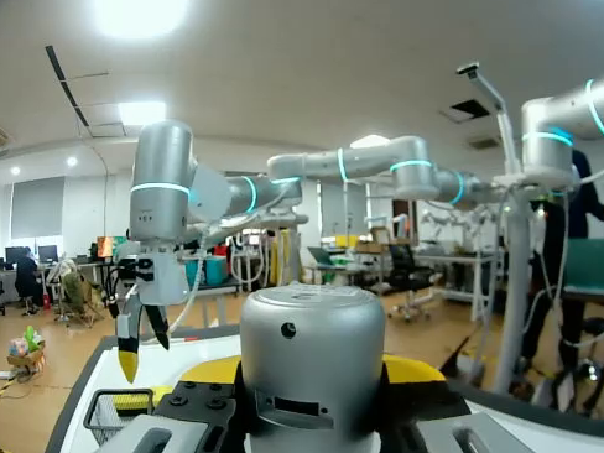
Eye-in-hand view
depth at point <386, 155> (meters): 0.72
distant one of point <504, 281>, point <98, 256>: point <98, 256>
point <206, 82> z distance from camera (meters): 2.31
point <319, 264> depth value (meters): 2.65
